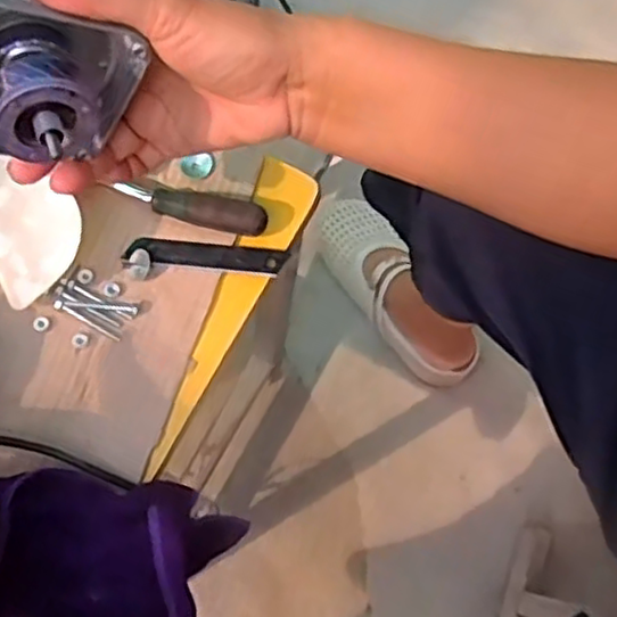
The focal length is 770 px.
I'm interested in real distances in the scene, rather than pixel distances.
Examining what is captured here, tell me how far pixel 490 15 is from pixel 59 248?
2.822 feet

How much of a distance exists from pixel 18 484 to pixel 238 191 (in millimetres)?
219

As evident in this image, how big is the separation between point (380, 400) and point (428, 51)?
0.58m

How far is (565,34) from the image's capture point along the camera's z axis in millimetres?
1101

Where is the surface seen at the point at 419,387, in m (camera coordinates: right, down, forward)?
(0.128, 0.093, 0.904)

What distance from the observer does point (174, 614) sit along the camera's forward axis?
387mm

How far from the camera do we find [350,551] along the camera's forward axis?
82.9cm

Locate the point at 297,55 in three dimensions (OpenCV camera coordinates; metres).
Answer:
(-0.005, -0.111, 0.340)

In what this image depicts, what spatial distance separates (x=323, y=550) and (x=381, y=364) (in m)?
0.22

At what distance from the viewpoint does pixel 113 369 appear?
0.44m

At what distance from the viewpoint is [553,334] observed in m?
0.48

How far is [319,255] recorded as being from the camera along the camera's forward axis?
92.2 cm

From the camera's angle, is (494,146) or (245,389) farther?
(245,389)

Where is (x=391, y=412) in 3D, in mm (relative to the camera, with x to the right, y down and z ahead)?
(94, 121, 894)

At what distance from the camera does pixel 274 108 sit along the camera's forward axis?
35.5cm

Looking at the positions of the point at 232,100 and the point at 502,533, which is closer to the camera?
the point at 232,100

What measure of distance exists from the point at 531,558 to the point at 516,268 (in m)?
0.45

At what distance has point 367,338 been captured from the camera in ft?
3.05

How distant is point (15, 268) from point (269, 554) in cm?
51.0

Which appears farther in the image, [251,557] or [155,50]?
[251,557]

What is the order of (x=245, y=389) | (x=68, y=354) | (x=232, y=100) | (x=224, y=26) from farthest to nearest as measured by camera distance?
(x=245, y=389) → (x=68, y=354) → (x=232, y=100) → (x=224, y=26)

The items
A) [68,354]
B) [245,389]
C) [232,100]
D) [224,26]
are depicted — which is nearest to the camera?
[224,26]

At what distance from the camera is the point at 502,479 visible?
0.87m
